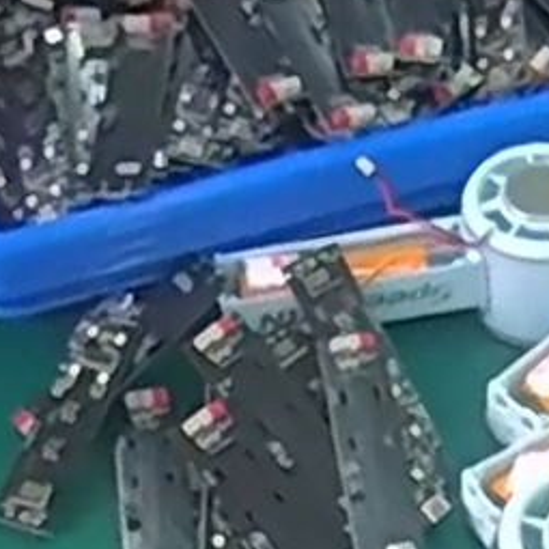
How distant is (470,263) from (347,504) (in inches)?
4.18

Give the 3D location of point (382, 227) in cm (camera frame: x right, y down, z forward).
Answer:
(4.1, -1.8, 49.8)

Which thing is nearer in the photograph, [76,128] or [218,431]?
[218,431]

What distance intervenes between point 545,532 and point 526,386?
0.287 ft

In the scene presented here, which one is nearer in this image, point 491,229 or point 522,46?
point 491,229

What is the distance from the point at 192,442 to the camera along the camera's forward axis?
45.4 centimetres

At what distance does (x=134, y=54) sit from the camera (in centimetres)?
52.9

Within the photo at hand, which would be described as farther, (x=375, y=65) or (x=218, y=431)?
(x=375, y=65)

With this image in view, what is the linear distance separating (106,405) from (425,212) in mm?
141

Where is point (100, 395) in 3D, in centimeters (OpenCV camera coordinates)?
(-6.2, 4.3, 47.5)

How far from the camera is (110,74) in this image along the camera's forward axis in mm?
525

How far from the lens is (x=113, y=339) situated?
1.586 ft

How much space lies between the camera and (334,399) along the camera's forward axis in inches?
18.00

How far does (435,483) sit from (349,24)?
0.191 meters

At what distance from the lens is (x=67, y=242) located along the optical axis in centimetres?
48.5

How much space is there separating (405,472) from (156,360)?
0.101m

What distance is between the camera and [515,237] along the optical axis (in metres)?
0.469

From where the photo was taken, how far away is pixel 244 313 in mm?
486

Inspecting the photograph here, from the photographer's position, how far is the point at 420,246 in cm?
49.5

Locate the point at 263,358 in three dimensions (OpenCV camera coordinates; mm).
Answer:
(-4, 30, 468)

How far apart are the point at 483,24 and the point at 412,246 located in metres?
0.105
